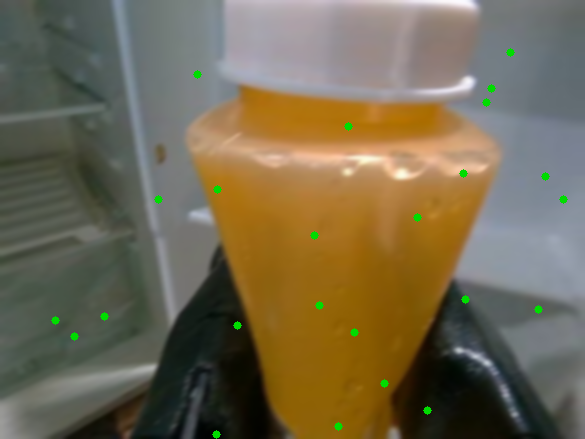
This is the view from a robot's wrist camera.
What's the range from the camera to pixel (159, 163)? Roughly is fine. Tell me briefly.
The range from the camera to pixel (159, 163) is 28 cm.
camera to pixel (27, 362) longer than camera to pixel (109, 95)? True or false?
True.
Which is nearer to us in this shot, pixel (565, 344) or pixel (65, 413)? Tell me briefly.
Between pixel (565, 344) and pixel (65, 413), the lens is nearest to pixel (565, 344).
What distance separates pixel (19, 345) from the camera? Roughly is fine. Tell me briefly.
From the viewpoint of this photo, pixel (19, 345) is 52 cm away.
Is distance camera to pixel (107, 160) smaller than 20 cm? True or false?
False.
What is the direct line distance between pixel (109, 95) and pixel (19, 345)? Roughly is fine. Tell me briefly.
The distance from pixel (109, 95) to pixel (19, 345) is 39 cm.
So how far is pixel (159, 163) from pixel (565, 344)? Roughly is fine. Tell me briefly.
The distance of pixel (159, 163) from pixel (565, 344) is about 34 cm.
